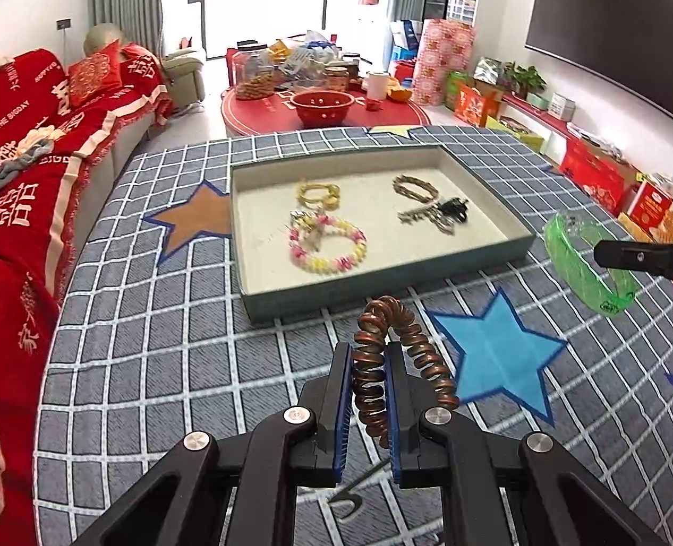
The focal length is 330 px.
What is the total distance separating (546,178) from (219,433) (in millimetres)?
577

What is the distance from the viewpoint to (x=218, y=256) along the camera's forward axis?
0.31 meters

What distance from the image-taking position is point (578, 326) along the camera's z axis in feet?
0.82

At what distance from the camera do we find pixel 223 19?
3.33 m

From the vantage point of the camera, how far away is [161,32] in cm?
214.4

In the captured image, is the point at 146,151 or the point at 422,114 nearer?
the point at 422,114

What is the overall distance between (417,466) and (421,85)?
2.82m

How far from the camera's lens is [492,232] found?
1.124ft

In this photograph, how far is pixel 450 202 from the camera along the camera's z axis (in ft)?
1.15

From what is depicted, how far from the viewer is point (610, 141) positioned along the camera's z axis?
1382 mm

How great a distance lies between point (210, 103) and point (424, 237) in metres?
2.77

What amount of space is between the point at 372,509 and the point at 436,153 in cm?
43.6

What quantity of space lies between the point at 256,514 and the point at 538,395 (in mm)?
240

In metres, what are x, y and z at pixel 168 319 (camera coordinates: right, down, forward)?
(-0.147, 0.040, 0.257)

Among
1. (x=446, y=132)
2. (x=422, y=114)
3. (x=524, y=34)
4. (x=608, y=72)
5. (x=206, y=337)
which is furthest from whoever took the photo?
(x=524, y=34)

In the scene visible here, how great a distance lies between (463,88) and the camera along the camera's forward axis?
2102mm

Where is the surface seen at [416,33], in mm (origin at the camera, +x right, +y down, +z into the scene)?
(707, -2310, 2463)

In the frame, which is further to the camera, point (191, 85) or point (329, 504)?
point (191, 85)

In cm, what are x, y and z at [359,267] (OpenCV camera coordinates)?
(2.1, -0.5, 29.8)

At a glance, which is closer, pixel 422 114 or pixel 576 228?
pixel 576 228

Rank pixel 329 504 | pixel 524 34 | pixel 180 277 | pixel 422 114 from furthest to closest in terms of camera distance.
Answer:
pixel 524 34
pixel 422 114
pixel 180 277
pixel 329 504

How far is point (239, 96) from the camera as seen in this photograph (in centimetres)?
108.3

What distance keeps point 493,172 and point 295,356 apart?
415mm
